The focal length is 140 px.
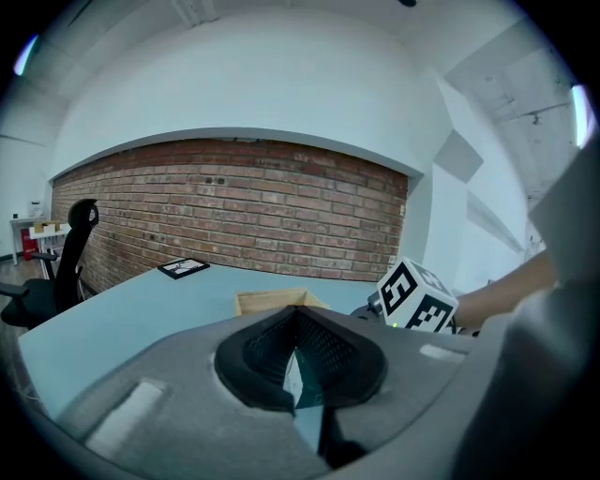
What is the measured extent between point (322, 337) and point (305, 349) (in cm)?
3.0

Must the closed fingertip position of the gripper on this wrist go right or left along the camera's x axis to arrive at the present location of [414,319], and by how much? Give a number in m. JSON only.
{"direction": "right", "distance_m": 0.104}

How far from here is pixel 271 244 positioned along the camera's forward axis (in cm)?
70.8

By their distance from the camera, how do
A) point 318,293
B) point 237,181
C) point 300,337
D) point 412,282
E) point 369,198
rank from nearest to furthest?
1. point 300,337
2. point 412,282
3. point 318,293
4. point 237,181
5. point 369,198

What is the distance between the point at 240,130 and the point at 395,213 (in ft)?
3.047

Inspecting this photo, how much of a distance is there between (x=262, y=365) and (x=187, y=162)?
3.110ft

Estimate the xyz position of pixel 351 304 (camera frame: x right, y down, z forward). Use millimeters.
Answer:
(210, 264, 519)

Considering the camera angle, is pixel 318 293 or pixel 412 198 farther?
pixel 412 198

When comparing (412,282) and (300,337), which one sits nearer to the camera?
(300,337)

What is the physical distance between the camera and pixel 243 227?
27.01 inches

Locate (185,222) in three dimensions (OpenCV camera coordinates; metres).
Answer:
(-0.624, -0.087, 0.656)

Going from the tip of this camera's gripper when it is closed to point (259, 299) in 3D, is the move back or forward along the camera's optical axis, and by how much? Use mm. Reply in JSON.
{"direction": "forward", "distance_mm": 266}

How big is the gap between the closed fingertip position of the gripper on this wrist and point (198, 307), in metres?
0.422

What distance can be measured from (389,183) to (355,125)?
1.260ft

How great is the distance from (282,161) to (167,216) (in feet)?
2.376

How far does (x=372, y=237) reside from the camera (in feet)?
2.458

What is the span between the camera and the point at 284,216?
0.696 metres

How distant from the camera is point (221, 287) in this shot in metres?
0.492

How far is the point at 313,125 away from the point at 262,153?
0.287m

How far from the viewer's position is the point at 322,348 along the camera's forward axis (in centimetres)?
7.5

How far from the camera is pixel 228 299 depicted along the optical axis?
428 millimetres

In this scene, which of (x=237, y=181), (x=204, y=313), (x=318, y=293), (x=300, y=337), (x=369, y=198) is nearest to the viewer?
(x=300, y=337)

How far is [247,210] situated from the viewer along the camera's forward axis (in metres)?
0.677

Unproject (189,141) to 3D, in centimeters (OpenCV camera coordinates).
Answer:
(-62.0, -55.7, 59.3)

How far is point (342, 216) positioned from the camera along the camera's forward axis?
2.359ft

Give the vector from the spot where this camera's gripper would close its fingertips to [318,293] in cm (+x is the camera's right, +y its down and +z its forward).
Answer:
(7.5, 18.3, 46.7)

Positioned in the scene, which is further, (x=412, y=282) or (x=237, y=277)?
(x=237, y=277)
